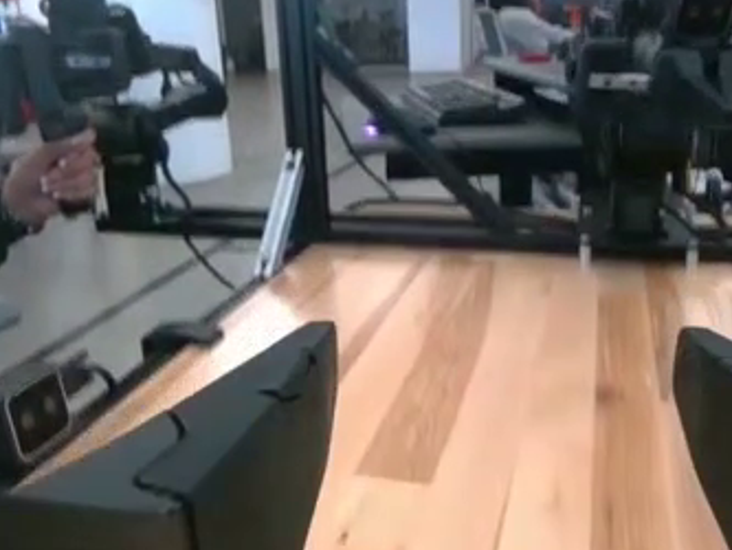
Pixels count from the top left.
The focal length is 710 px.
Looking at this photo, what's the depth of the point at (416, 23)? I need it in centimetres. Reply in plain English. Looks like 453.8 cm.
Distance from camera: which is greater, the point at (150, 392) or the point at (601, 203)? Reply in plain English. I think the point at (601, 203).
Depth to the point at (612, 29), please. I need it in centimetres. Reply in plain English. It's roughly 56.0 cm from the lens.
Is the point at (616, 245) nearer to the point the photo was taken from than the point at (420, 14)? yes
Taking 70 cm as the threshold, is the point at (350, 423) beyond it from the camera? no
